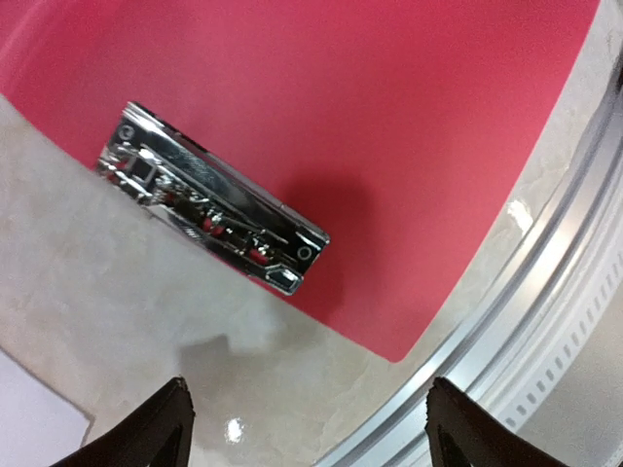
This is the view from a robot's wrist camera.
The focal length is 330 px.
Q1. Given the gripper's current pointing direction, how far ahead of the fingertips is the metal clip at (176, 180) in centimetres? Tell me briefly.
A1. 5.4 cm.

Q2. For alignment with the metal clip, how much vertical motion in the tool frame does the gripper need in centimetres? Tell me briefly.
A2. Approximately 5.3 cm up.

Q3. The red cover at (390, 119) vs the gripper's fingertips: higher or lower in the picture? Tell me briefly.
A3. The red cover at (390, 119) is higher in the picture.

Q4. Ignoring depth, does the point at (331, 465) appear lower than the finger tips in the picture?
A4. Yes.

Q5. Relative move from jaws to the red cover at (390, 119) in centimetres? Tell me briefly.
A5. That's 3.5 cm right, 7.3 cm up and 8.2 cm forward.

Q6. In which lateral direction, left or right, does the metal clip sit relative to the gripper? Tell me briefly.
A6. My answer: left.

